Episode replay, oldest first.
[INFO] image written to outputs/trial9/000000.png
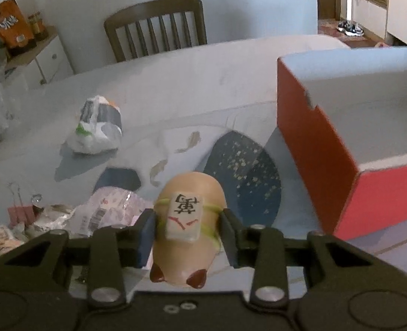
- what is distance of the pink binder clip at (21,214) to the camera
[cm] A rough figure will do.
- 32 centimeters
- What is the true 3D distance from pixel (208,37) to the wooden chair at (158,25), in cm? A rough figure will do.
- 25 centimeters
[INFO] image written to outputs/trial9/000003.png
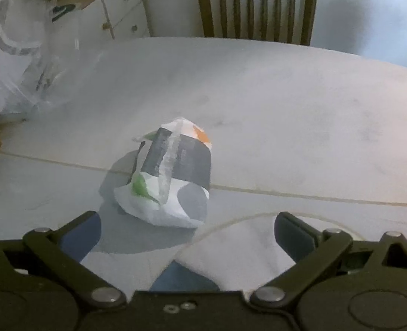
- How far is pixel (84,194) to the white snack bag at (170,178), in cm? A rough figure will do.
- 12 centimeters
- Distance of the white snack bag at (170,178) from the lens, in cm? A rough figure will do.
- 24 centimeters
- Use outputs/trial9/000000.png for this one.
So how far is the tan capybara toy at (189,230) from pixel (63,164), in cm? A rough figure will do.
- 36 centimeters
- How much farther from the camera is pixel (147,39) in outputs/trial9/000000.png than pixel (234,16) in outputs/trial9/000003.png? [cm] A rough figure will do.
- 23 centimeters
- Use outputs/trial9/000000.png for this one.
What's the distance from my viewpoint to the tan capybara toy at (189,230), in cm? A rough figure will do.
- 14 centimeters
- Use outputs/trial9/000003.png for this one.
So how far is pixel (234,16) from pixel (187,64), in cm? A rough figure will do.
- 72 centimeters
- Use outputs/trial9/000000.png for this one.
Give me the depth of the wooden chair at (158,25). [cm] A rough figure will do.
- 117 centimeters
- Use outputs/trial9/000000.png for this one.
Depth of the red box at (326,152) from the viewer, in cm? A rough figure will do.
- 24 centimeters
